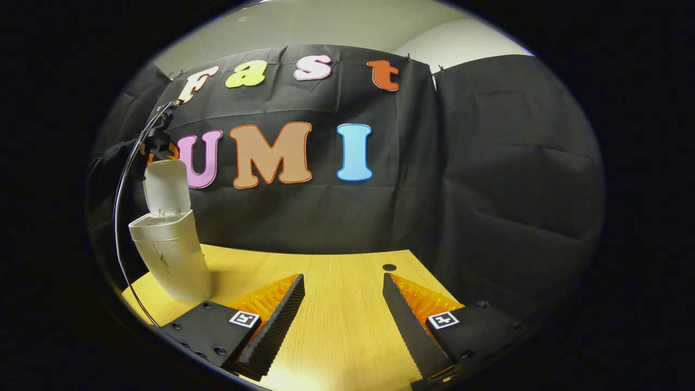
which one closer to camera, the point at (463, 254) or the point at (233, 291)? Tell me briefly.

That's the point at (233, 291).

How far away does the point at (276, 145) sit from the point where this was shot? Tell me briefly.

Roughly 0.683m.

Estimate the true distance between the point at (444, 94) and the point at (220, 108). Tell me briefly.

Approximately 1.181m.

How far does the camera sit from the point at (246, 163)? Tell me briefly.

Somewhere near 0.680m.

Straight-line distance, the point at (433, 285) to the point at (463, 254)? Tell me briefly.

About 0.371m, straight-line.

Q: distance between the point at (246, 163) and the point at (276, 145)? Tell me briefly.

~0.162m

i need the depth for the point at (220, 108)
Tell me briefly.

Maybe 0.582m.

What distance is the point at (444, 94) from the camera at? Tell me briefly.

Roughly 0.653m from the viewpoint.

